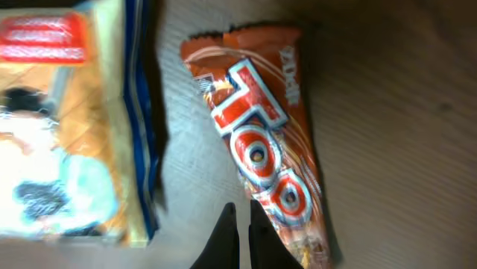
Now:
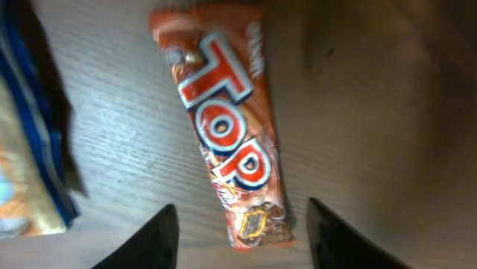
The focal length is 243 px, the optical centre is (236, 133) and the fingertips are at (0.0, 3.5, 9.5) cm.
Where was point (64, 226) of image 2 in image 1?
[148, 240]
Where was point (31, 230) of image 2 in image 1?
[124, 240]
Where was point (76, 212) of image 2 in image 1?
[157, 226]
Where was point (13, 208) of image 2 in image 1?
[116, 221]
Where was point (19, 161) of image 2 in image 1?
[127, 183]
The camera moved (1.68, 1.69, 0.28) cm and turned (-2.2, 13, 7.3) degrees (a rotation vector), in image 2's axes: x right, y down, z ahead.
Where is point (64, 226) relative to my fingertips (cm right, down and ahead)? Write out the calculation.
Same point in image 1: (148, 240)
Lens distortion: small
Corrected for the turn = (148, 240) rotated by (2.2, -13, -7.3) degrees = (97, 255)
Shift in x = 97 − 64 = 33 px
Pixels from centre = 97 − 236 = -139 px
Depth = (focal length × move right − pixels from centre × move ahead) / shift = (243 × 1.68 − (-139) × 0.28) / 33 = (408.24 − (-38.92)) / 33 = 447.16 / 33 = 13.6 cm
Right of the camera = (x − centre x) × depth / focal length = (64 − 236) × 13.6 / 243 = -9.6 cm
Down from the camera = (y − centre y) × depth / focal length = (226 − 133) × 13.6 / 243 = 5.2 cm
From the fingertips = (right, down, depth) − fingertips = (-9.6, 5.2, 13.6) − (0.0, 3.5, 9.5) = (-9.6, 1.7, 4.1) cm
Between the fingers? no
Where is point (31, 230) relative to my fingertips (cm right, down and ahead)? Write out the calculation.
Same point in image 1: (124, 240)
Lens distortion: small
Corrected for the turn = (124, 240) rotated by (2.2, -13, -7.3) degrees = (68, 261)
Shift in x = 68 − 31 = 37 px
Pixels from centre = 68 − 236 = -168 px
Depth = (focal length × move right − pixels from centre × move ahead) / shift = (243 × 1.68 − (-168) × 0.28) / 37 = (408.24 − (-47.04)) / 37 = 455.28 / 37 = 12.3 cm
Right of the camera ≈ -10.5 cm
Down from the camera ≈ 5.0 cm
From the fingertips = (right, down, depth) − fingertips = (-10.5, 5.0, 12.3) − (0.0, 3.5, 9.5) = (-10.5, 1.5, 2.8) cm
Between the fingers? no
